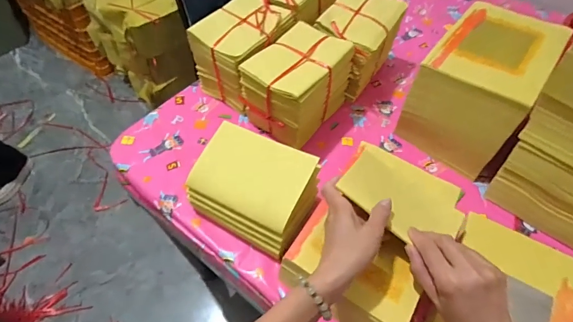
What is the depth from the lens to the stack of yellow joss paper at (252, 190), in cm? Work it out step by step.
Opposite edges: (201, 153), (307, 216)
Real size parallel to the image plane ≈ 18.4 cm
Apparent size = √((307 - 201)² + (216 - 153)²) = 123 px
Focal length ≈ 340 px
Depth = focal length × real size / apparent size = 340 × 18.4 / 123 = 50.9 cm
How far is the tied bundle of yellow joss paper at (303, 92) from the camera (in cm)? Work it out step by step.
Opposite edges: (341, 38), (257, 127)
Real size parallel to the image plane ≈ 21.9 cm
Apparent size = √((341 - 257)² + (127 - 38)²) = 122 px
Depth = focal length × real size / apparent size = 340 × 21.9 / 122 = 61.0 cm
